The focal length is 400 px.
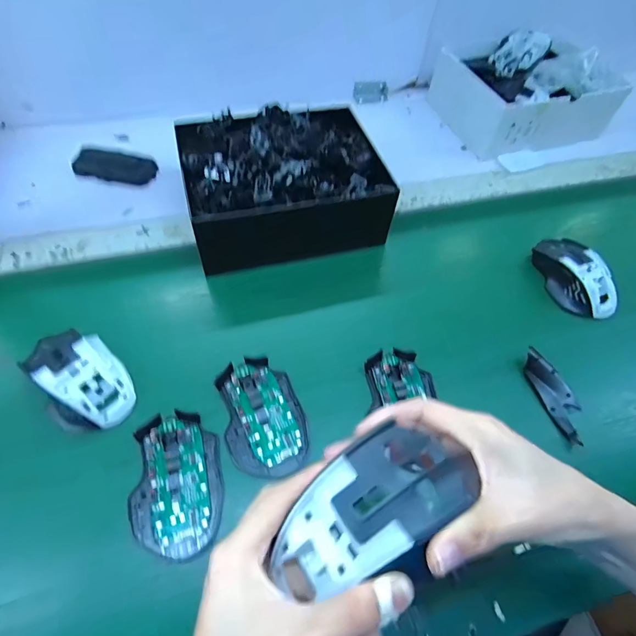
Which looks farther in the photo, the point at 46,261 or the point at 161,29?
the point at 161,29

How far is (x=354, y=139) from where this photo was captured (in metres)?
0.487

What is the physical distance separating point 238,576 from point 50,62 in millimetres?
923

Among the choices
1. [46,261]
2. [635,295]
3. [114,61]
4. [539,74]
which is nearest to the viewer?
[46,261]

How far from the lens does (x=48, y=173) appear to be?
1.786 ft

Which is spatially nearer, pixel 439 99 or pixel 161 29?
pixel 439 99

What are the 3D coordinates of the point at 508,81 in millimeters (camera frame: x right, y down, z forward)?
(302, -375, 633)

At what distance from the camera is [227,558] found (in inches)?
7.76

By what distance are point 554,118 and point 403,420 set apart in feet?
1.985

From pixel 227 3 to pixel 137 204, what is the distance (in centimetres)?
58.2

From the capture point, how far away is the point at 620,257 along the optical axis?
1.925 ft

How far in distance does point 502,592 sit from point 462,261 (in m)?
0.903

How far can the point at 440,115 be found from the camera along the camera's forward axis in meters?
0.702

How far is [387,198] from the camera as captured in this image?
461mm

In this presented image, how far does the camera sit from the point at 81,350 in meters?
0.371

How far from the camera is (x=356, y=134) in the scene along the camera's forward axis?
0.495 metres

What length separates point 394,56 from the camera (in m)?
0.803

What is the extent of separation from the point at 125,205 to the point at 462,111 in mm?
539

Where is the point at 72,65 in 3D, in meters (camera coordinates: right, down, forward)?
(-0.463, -0.478, 0.756)

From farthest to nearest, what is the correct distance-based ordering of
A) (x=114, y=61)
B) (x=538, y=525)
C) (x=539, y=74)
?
1. (x=114, y=61)
2. (x=539, y=74)
3. (x=538, y=525)

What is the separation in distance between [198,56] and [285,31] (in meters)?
0.191

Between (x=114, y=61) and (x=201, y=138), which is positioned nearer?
(x=201, y=138)

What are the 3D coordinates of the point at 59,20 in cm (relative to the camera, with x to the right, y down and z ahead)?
(-47.1, -54.2, 72.8)
